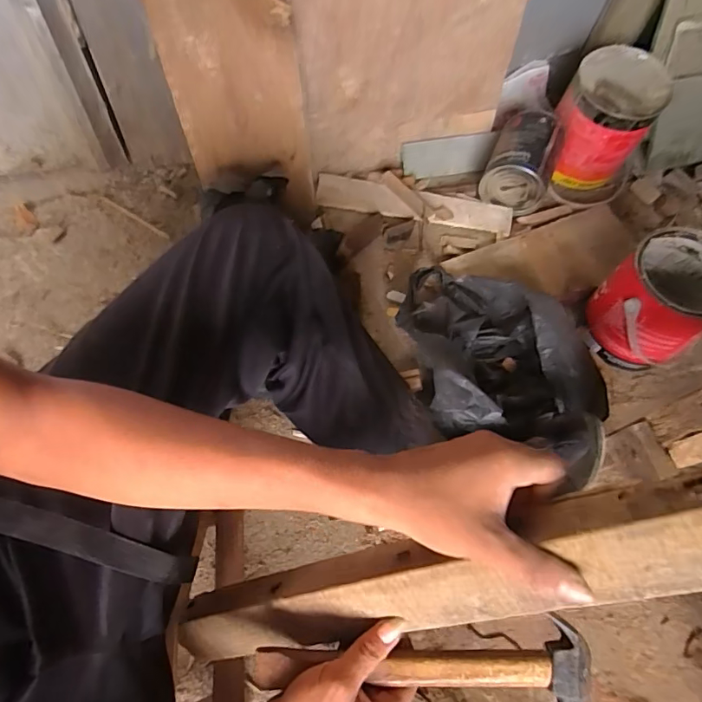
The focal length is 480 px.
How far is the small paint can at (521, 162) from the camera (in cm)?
83.6
